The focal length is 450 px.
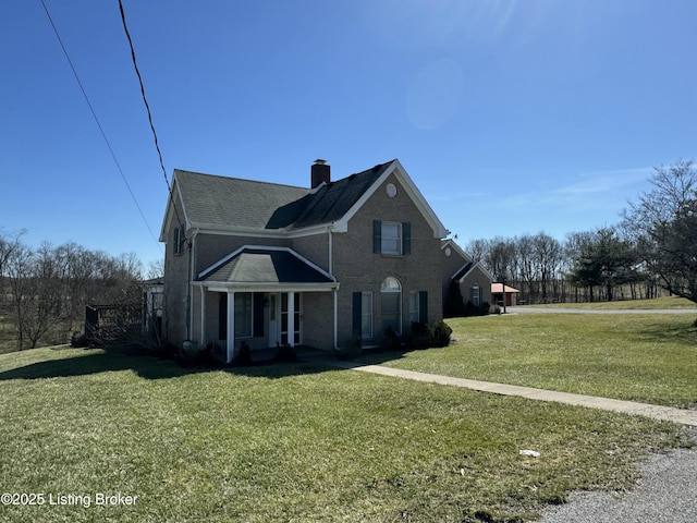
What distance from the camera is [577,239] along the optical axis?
73.6 m

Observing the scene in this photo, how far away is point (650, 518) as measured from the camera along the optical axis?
4266mm

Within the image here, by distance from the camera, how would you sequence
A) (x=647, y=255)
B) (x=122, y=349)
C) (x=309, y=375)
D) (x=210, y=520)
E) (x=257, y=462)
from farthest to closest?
(x=647, y=255) > (x=122, y=349) > (x=309, y=375) > (x=257, y=462) > (x=210, y=520)

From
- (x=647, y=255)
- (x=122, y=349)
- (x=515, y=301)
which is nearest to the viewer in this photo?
(x=122, y=349)

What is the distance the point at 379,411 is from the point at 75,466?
4934 millimetres

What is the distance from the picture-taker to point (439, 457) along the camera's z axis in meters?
6.02

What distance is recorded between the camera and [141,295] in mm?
21453

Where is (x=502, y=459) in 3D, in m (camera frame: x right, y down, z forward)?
(2.03, 2.61, 5.88)

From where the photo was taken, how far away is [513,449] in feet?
20.5

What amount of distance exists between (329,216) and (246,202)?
4440 mm

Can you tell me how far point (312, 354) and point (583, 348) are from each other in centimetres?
1029

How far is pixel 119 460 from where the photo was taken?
6.14m

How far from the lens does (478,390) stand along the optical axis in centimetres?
1010

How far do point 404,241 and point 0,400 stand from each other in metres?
14.8

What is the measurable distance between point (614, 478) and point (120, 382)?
11655 millimetres

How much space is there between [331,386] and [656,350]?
12363 millimetres

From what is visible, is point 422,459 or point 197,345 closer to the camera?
point 422,459

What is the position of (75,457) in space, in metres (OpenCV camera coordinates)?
(-3.87, 2.78, 6.33)

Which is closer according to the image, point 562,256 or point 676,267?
point 676,267

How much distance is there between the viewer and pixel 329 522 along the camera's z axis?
4.33 m

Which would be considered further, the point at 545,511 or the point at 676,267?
the point at 676,267

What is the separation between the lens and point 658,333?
20.9m

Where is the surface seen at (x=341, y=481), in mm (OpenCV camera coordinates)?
(-84, 2600, 5281)
